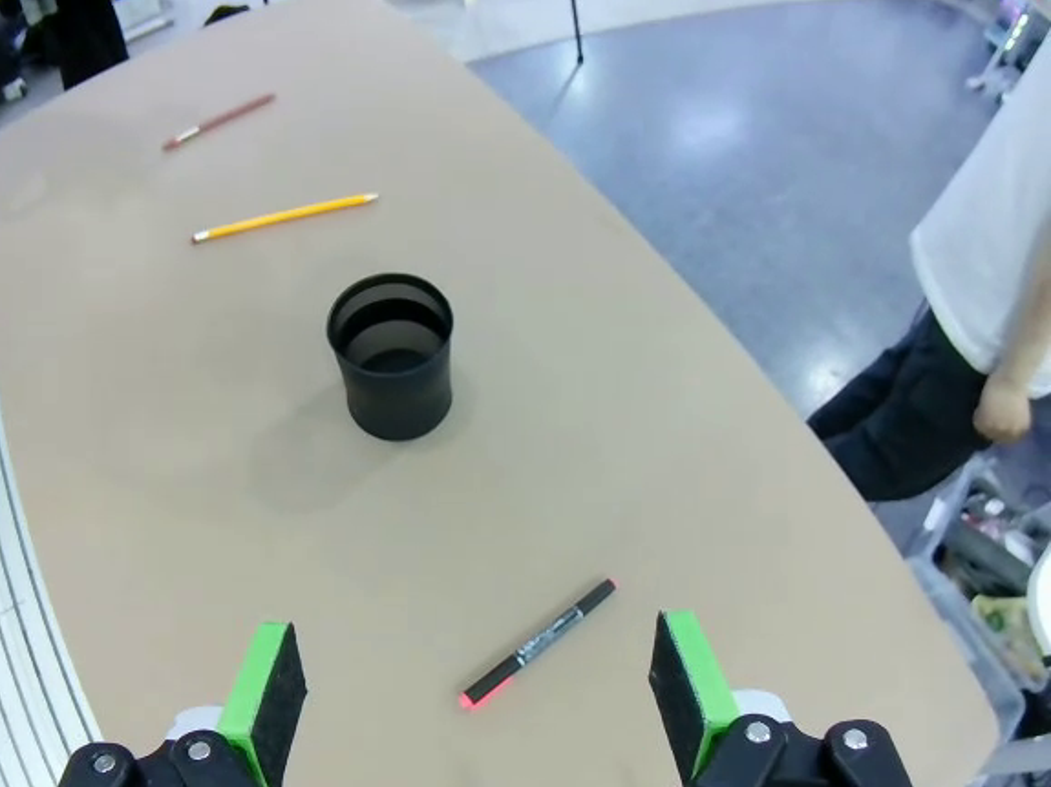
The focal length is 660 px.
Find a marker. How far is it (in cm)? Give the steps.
Location: (485, 689)
Edge pixels: (465, 705), (612, 579)
Size in pixels = √((612 − 465)² + (705 − 579)²) = 194 px
Actual size ≈ 13.3 cm
Depth = focal length × actual size ÷ size in pixels = 660 × 13.3 ÷ 194 = 45.2 cm
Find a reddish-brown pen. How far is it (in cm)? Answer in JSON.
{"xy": [183, 137], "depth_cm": 64.1}
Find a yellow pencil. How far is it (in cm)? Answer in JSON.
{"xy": [353, 199], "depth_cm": 59.2}
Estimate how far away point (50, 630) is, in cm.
54.7
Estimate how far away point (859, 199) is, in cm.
200.9
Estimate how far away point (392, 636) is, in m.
0.438
